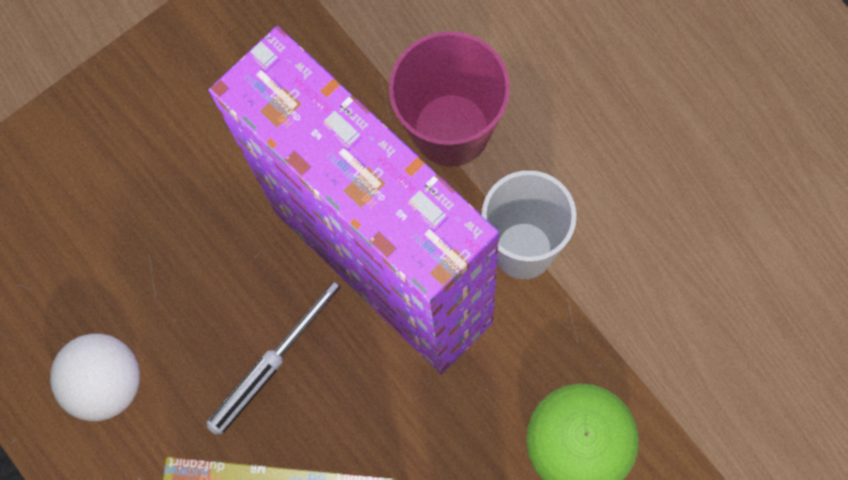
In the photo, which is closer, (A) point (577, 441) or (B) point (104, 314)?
(A) point (577, 441)

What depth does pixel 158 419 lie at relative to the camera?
1.025 m

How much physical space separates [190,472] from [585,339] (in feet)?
1.176

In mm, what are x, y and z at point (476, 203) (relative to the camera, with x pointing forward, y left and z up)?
(1060, -43, 30)

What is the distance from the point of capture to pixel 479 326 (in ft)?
3.247

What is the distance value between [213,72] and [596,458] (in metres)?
0.454

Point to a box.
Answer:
[362, 199]

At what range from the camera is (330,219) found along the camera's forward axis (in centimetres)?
81.9

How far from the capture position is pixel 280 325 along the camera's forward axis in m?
1.040

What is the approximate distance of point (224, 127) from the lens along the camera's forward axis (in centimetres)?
108.5

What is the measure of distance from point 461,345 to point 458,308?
14.2cm

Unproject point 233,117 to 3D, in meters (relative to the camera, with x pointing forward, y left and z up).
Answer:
(0.805, 0.118, 0.076)

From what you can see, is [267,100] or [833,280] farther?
[833,280]

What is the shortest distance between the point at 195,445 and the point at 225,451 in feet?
0.080

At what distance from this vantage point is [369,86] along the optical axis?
42.88 inches

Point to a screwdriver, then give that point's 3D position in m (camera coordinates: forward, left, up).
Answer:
(264, 369), at (1.015, 0.124, -0.101)

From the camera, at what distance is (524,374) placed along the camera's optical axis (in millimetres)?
1023

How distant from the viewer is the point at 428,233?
0.766 m
